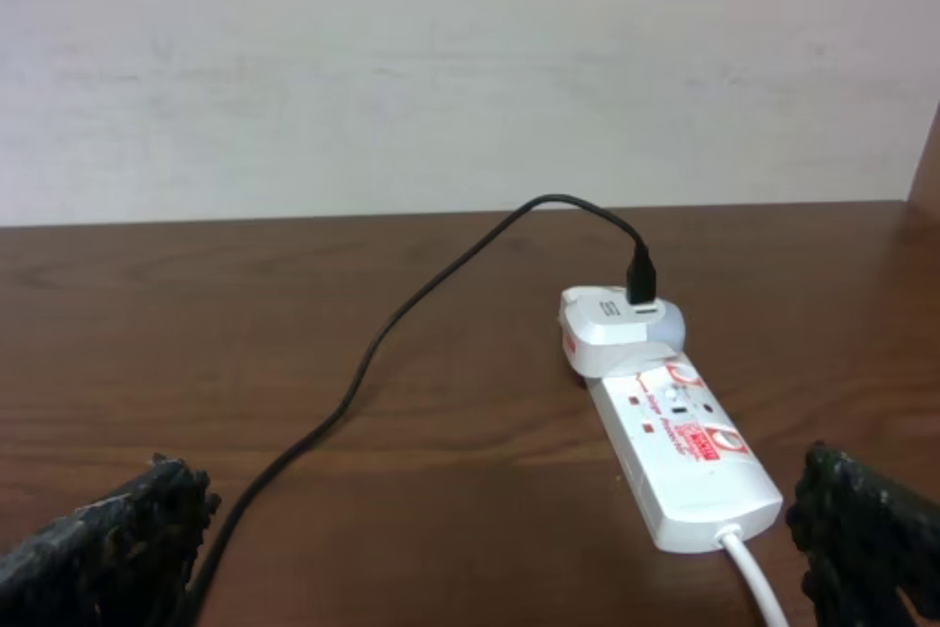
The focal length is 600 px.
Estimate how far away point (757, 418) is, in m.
0.36
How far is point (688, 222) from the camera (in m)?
0.62
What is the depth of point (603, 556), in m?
0.28
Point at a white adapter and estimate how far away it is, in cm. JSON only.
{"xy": [699, 481], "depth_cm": 28.8}
